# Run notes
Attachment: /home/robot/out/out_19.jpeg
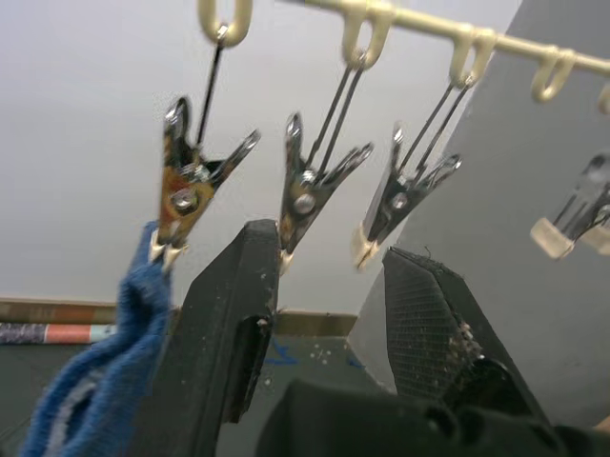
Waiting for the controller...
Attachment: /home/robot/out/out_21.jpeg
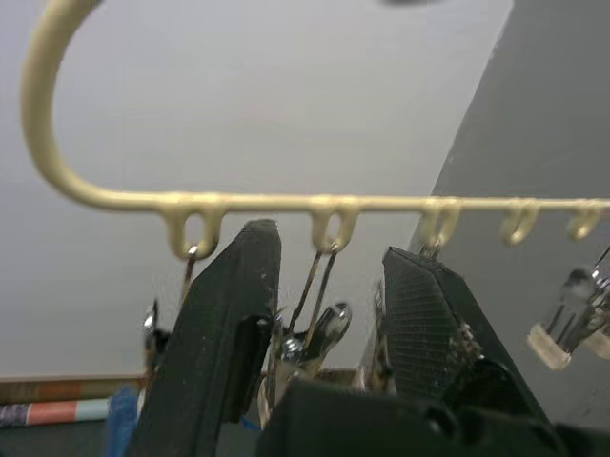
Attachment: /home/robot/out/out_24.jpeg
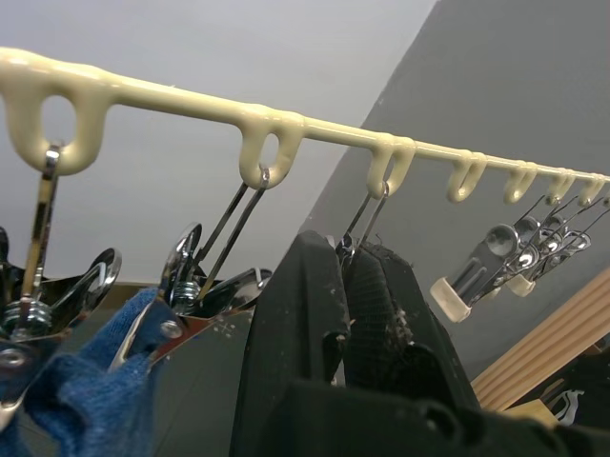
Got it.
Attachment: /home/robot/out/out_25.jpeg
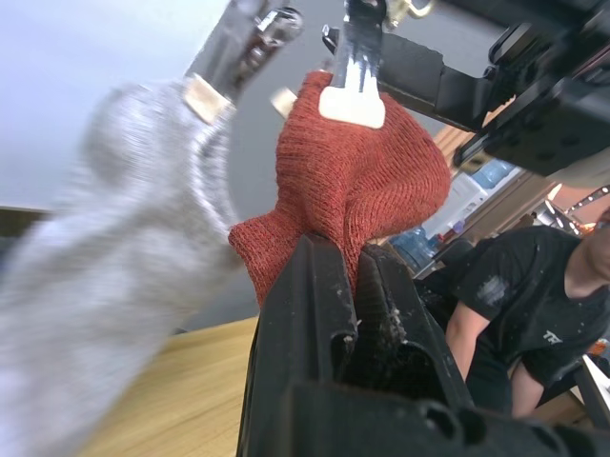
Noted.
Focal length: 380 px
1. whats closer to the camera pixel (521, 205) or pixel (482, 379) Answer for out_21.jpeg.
It looks like pixel (482, 379) is nearer.
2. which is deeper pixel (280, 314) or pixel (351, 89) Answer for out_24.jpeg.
Pixel (351, 89), by depth.
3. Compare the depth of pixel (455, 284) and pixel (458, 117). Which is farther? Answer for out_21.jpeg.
Pixel (458, 117) is deeper.
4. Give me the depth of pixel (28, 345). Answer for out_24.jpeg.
It's about 4.7 inches away.
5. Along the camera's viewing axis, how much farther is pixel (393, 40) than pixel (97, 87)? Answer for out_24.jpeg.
32.0 inches farther.
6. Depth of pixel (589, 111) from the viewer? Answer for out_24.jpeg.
It's about 24.4 inches away.
